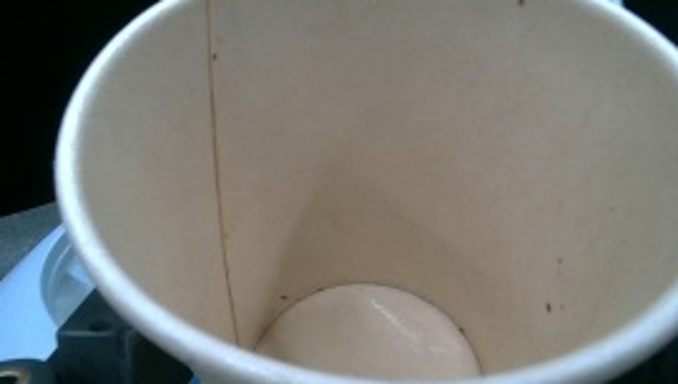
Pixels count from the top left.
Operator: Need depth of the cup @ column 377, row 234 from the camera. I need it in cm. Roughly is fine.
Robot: 15
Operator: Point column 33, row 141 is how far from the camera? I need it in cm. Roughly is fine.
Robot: 135
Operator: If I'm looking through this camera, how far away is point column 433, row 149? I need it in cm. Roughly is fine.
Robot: 12
